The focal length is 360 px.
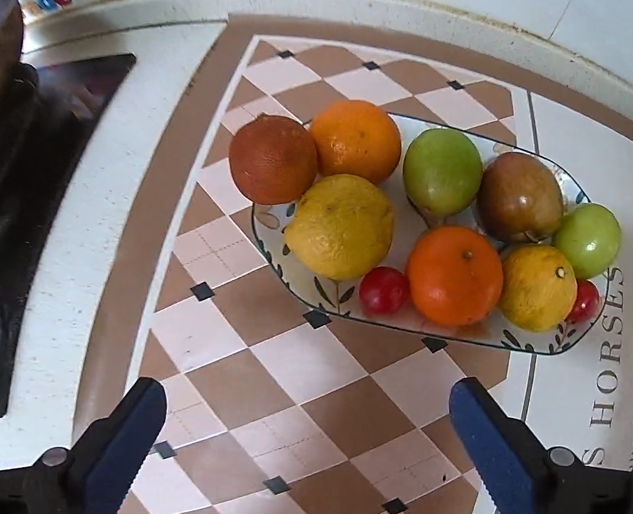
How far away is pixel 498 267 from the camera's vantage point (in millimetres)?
196

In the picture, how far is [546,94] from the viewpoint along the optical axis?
0.304 metres

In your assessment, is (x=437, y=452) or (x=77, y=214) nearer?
(x=437, y=452)

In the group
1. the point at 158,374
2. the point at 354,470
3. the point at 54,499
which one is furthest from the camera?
the point at 158,374

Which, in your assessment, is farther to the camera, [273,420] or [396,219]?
[396,219]

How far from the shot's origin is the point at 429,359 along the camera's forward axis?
232 millimetres

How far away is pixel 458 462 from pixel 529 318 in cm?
11.1

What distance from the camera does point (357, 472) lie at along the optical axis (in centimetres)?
21.0

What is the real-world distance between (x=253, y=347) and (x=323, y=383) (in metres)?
0.053

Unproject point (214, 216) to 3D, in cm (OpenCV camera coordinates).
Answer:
(-7.7, -3.1, 26.6)

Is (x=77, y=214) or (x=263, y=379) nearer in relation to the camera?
(x=263, y=379)

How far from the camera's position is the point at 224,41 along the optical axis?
327 mm

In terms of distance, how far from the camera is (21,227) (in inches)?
10.42

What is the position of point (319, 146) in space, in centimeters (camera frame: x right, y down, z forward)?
(0.2, -7.0, 22.1)

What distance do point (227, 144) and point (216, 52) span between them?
127 mm

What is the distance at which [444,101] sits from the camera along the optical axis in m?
0.297

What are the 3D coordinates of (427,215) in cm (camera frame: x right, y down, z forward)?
(8.0, -3.0, 25.4)

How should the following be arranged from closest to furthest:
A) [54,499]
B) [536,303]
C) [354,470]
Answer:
[54,499] → [536,303] → [354,470]

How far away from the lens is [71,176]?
0.286m

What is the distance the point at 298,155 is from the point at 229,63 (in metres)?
0.196

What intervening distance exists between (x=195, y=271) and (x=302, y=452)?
0.149 meters

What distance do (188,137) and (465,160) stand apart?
0.733ft

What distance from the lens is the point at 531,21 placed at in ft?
0.860
